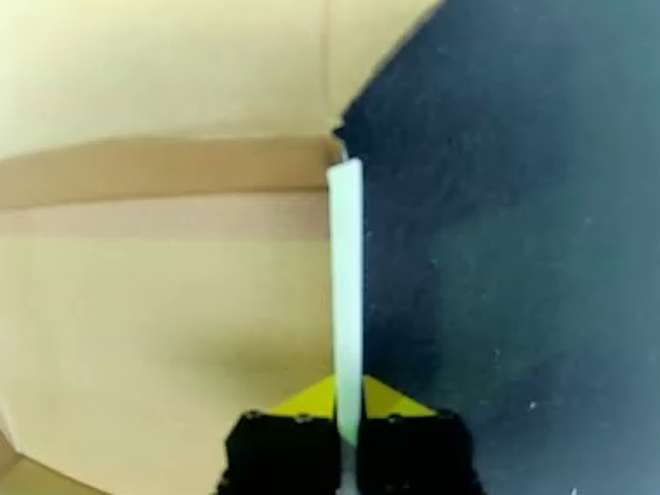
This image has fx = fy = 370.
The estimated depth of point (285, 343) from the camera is 109 millimeters.
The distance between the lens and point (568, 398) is 105 millimeters.
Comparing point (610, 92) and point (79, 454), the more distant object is point (79, 454).
